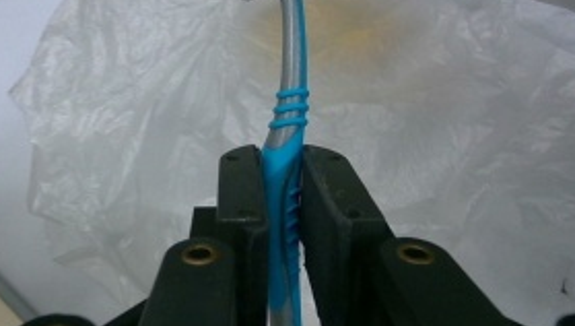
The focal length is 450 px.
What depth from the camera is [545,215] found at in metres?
0.294

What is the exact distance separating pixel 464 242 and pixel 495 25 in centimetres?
19.1

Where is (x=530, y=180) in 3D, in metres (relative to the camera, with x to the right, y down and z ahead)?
(0.156, 0.011, 0.305)

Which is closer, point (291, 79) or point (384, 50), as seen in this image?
point (291, 79)

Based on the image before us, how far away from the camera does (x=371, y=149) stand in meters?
0.300

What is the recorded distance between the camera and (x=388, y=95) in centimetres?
32.2

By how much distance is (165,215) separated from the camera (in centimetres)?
25.5

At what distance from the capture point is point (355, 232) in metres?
0.076

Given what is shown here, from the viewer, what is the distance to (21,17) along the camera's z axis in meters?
0.322

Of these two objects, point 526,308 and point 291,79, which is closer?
point 291,79

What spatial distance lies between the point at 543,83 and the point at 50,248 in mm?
354

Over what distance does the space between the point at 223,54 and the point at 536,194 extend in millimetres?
229

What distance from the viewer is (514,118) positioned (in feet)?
1.074

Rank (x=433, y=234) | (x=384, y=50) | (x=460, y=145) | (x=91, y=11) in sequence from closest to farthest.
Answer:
(x=91, y=11) < (x=433, y=234) < (x=460, y=145) < (x=384, y=50)

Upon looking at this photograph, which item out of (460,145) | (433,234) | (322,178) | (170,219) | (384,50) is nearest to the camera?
(322,178)

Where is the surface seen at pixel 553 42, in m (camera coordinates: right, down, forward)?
(0.207, -0.095, 0.368)

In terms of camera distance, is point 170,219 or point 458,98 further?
point 458,98

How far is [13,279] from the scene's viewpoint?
232mm

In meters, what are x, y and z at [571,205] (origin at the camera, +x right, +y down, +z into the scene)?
(0.178, 0.026, 0.300)

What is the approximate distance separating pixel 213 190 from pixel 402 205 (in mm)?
117

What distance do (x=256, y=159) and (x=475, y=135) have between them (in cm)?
26.0

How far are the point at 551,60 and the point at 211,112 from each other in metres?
0.262

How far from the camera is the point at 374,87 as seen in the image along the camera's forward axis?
325 millimetres
